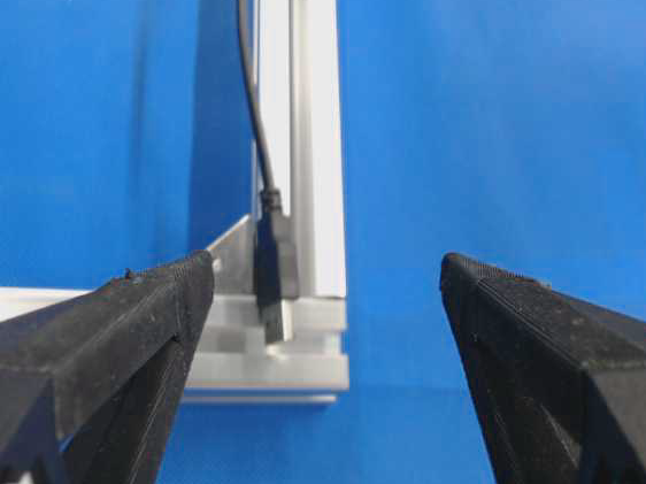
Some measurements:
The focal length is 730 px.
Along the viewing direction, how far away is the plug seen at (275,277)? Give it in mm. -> Depth: 231 mm.
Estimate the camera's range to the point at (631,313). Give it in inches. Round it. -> Somewhere near 12 in.
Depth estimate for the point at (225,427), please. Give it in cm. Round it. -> Somewhere near 25 cm.
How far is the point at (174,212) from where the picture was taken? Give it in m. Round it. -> Maybe 0.27 m.
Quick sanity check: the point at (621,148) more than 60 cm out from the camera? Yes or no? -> no
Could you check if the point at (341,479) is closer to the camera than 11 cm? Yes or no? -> no
